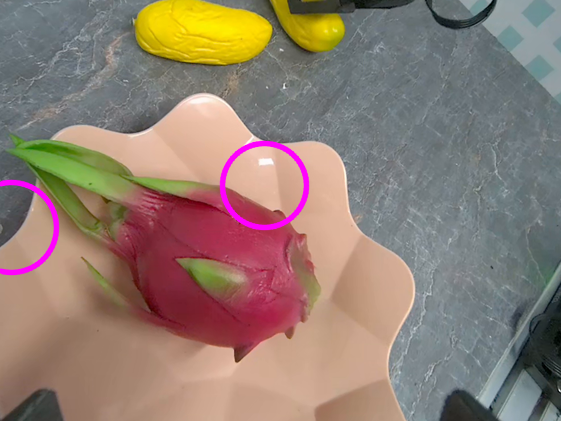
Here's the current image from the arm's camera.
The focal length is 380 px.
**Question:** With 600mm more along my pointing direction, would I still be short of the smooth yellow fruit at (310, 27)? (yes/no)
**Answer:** no

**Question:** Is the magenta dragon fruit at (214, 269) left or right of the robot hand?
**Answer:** left

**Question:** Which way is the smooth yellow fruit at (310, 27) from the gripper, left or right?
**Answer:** right

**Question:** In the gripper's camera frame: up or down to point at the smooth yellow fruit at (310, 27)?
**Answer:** up

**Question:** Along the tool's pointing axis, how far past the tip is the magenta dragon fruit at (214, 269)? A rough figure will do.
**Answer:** 97mm

